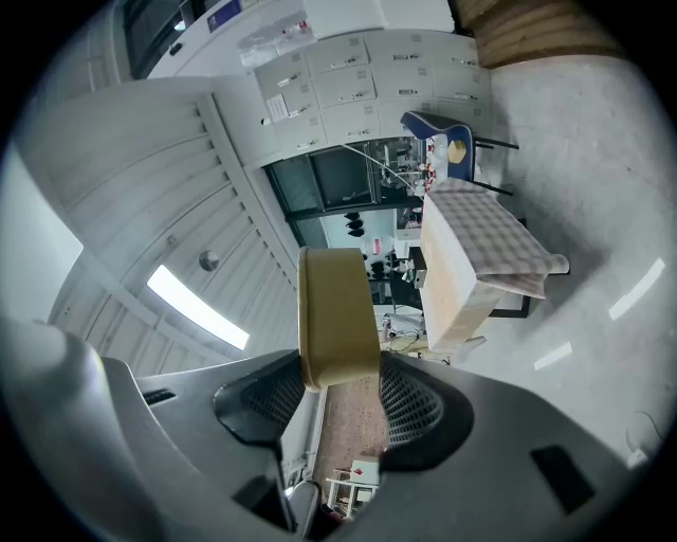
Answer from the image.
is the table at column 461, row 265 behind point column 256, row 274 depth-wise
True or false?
false
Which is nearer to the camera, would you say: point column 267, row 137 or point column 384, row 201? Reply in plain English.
In the depth comparison of point column 267, row 137 and point column 384, row 201, the closer one is point column 267, row 137.
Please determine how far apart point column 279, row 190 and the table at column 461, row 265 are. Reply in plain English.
Straight-line distance, point column 279, row 190 to the table at column 461, row 265: 353 cm.
